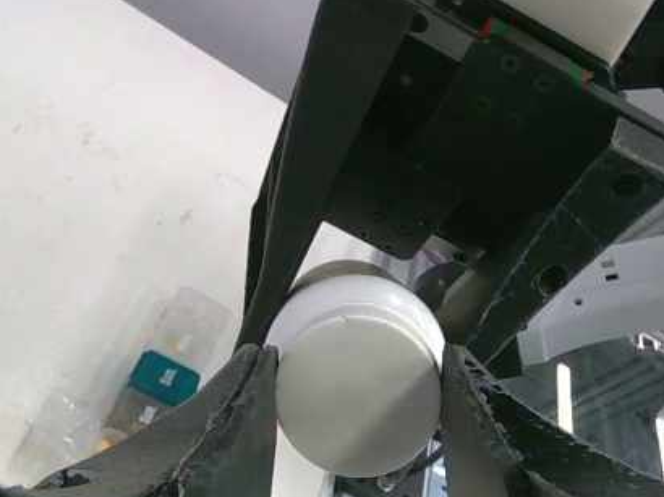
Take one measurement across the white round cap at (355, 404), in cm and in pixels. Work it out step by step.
Physical size ≈ 4.9 cm
Edge pixels: (355, 274), (355, 476)
Size in pixels = 476 − 274 = 202 px
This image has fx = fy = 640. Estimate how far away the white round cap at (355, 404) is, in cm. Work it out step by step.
Distance from the camera = focal length × physical size / size in pixels = 640 × 4.9 / 202 = 15.5 cm
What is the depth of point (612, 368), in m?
0.724
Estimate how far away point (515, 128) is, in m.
0.173
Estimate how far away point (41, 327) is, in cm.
39.1
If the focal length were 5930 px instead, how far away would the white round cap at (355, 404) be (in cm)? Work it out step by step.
Distance from the camera = focal length × physical size / size in pixels = 5930 × 4.9 / 202 = 143.8 cm
